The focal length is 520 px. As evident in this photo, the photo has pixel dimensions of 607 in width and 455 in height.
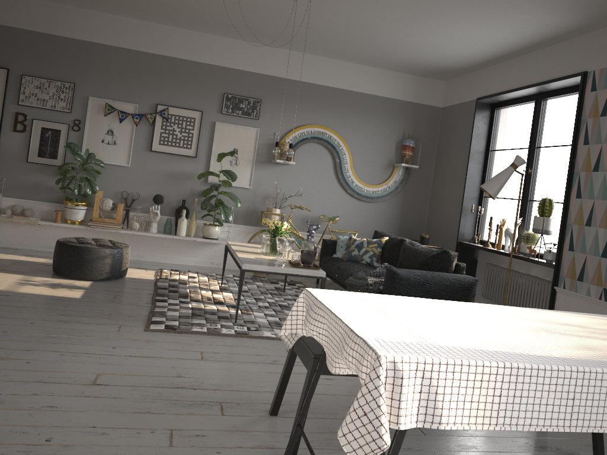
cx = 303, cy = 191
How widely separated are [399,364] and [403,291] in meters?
3.32

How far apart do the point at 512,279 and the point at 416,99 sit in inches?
115

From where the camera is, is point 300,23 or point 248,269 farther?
point 300,23

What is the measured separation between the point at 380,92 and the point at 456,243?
2.34 m

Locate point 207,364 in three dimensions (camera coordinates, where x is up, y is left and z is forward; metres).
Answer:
(-1.09, 0.61, 3.32)

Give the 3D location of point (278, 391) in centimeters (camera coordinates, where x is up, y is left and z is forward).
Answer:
(-102, 13, 268)

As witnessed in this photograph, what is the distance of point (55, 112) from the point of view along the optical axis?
6385 millimetres

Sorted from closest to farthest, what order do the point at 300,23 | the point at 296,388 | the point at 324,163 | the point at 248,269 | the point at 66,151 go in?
the point at 296,388, the point at 248,269, the point at 300,23, the point at 66,151, the point at 324,163

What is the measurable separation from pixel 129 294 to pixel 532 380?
407 cm

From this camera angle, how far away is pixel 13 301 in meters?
4.08

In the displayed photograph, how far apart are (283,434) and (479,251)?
4.81 meters

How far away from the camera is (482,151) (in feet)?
21.9

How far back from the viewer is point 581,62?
4.99 m

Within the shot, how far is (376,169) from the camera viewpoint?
24.2 ft

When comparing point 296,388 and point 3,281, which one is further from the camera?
point 3,281

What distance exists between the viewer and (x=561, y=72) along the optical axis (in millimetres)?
5233

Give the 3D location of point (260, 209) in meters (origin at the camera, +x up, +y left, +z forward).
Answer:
(-0.24, 0.57, 7.02)

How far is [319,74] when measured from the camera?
714 centimetres

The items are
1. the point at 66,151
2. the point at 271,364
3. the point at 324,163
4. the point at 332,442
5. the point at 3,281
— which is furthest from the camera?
the point at 324,163

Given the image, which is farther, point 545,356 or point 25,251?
point 25,251

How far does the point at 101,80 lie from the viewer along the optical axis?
6.50 metres

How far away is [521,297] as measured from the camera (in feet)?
18.5

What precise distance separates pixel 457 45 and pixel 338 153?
213cm
